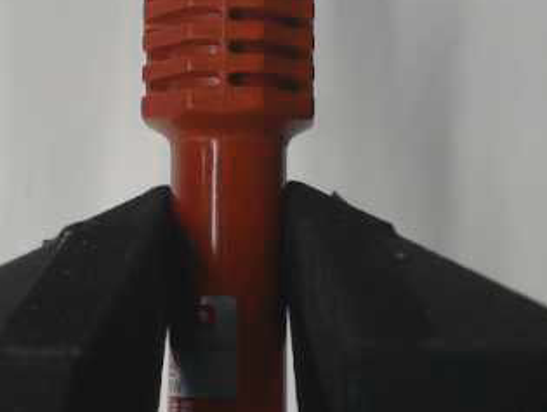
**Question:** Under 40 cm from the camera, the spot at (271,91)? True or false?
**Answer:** True

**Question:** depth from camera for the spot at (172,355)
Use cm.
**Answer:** Somewhere near 15.2 cm.

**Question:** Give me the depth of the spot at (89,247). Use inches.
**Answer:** Its depth is about 4.7 in.

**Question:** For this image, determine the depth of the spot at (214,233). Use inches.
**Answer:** Roughly 6.0 in.

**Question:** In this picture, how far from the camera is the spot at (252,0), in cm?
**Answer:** 15.2 cm, roughly.

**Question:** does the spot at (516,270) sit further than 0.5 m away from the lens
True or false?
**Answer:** False

